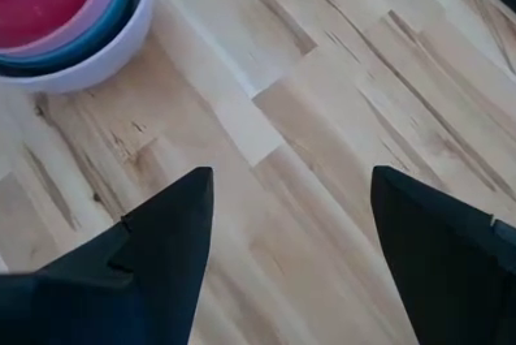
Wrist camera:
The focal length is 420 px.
[request] State whether the fingertips appear to the right or left of the white bowl at pixel x=81, y=76 in the image. Answer in JSON.
[reply] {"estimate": "right"}
[request] Can you tell me whether moving the gripper 48 cm forward would bring its fingertips beyond the white bowl at pixel x=81, y=76? Answer in JSON.
[reply] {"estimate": true}
